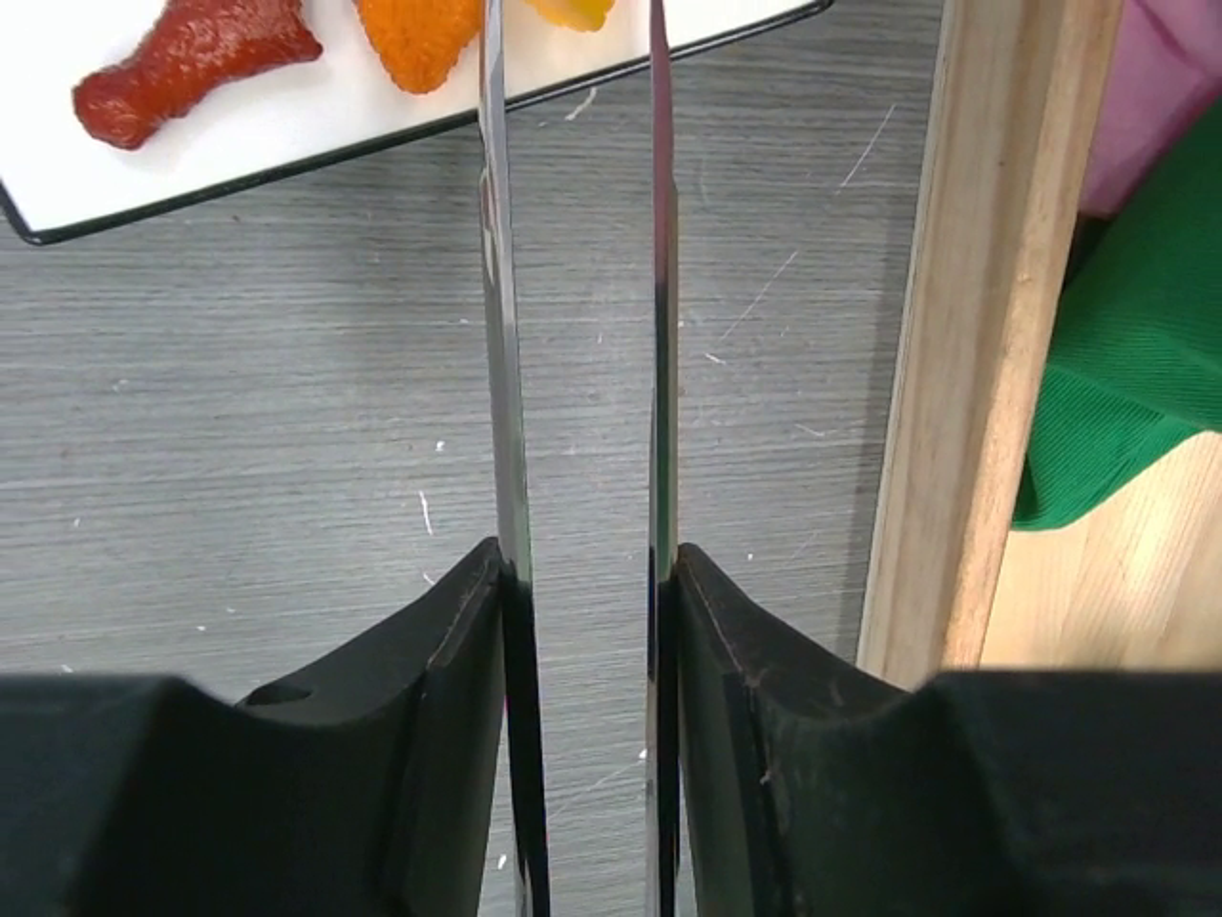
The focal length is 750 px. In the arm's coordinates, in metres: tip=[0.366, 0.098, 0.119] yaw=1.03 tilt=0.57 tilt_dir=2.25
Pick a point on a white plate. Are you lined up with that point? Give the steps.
White plate: at (308, 115)
Going straight down, the gripper lands at: (526, 414)
Gap right in the picture ≈ -0.055 m
Gap up in the picture ≈ 0.087 m
Picture right, in the arm's axes = (cos(yaw), sin(yaw)) = (cos(1.03), sin(1.03)) = (0.515, 0.857)
Picture up, in the arm's axes = (-sin(yaw), cos(yaw)) = (-0.857, 0.515)
Move = gap right × picture right + gap up × picture up = -0.055 × (0.515, 0.857) + 0.087 × (-0.857, 0.515) = (-0.103, -0.002) m
Target = tip + move = (0.366, 0.098) + (-0.103, -0.002) = (0.263, 0.096) m
Length of the move = √((-0.103)² + (-0.002)²) = 0.103 m
Lined up (within 0.02 m)? 0.103 ≥ 0.02, so no
